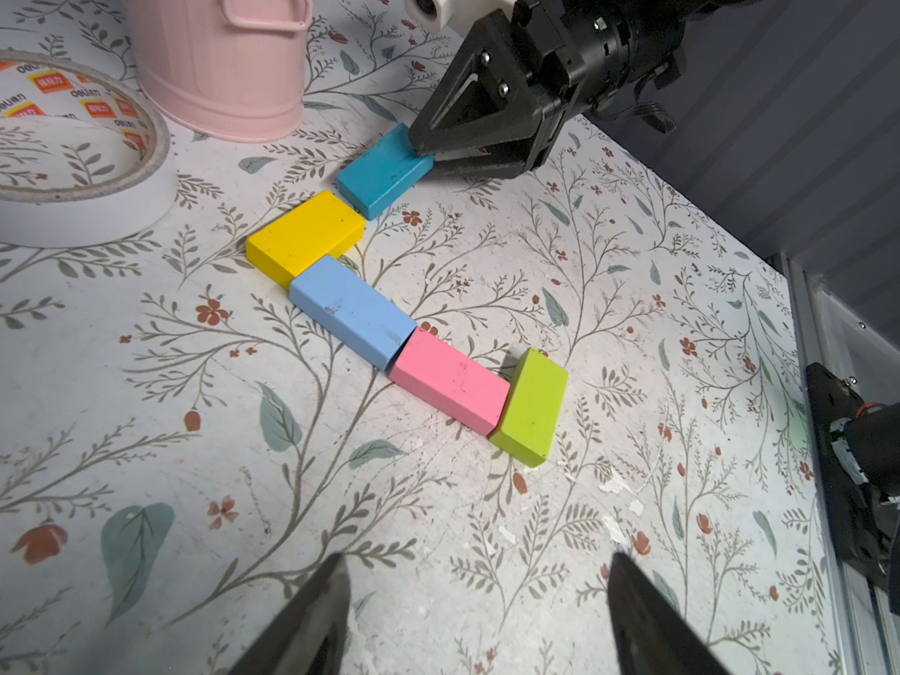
Question: Which side would I find the tape roll at (40, 153) on relative to my fingers, left or right?
A. right
B. left
Answer: B

Question: Measured only along the gripper's pointing direction, how far away from the fingertips is the tape roll at (40, 153)?
A. 0.284 metres
B. 0.147 metres
C. 0.077 metres
D. 0.547 metres
Answer: B

